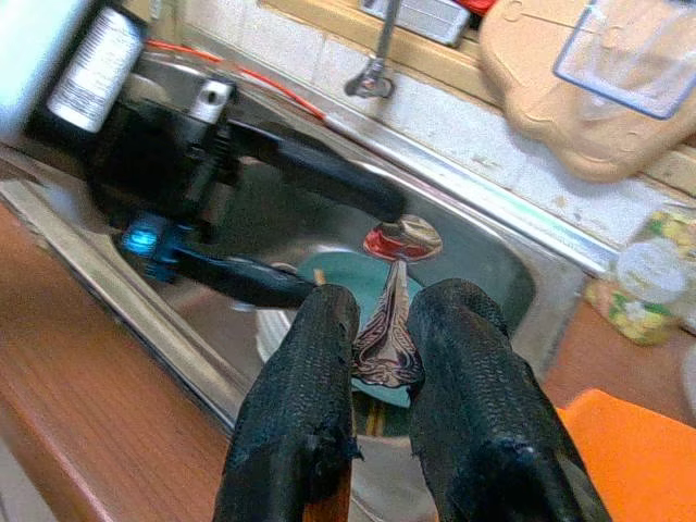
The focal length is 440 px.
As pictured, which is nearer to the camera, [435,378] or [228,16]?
[435,378]

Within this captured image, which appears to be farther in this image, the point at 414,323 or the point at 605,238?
the point at 605,238

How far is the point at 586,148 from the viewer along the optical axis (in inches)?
19.83

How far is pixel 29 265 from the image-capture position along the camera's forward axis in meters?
0.302

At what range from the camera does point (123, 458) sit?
21.5 centimetres

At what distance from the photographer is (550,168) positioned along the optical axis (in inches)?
21.72

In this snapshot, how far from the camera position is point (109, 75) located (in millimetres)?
122

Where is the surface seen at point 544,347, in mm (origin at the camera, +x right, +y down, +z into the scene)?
(169, 77, 374)

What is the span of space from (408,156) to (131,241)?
50.2 cm

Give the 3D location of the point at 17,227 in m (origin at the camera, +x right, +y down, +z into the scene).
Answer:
(-0.251, -0.023, 0.331)

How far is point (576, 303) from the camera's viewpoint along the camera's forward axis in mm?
449

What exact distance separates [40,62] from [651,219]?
477mm

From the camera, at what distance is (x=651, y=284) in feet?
1.335

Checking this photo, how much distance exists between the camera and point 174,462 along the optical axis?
220mm

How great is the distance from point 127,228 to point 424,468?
6.56 inches

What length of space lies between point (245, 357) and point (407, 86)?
0.443 meters

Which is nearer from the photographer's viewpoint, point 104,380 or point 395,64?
point 104,380
